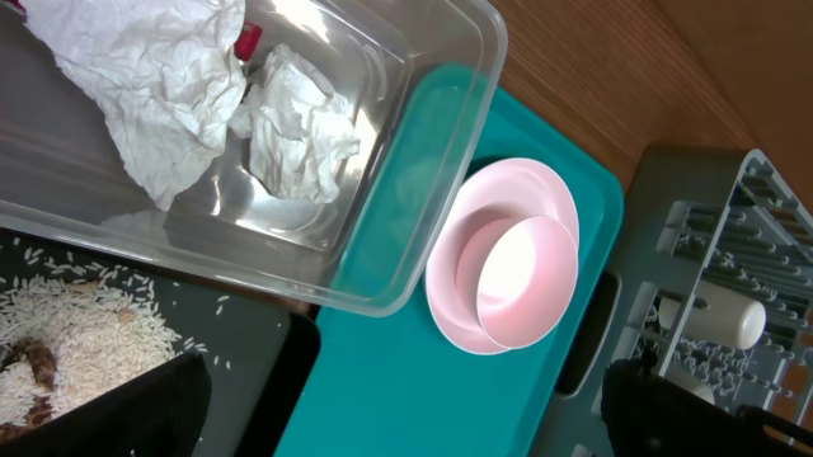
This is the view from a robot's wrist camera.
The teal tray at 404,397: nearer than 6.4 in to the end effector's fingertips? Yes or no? No.
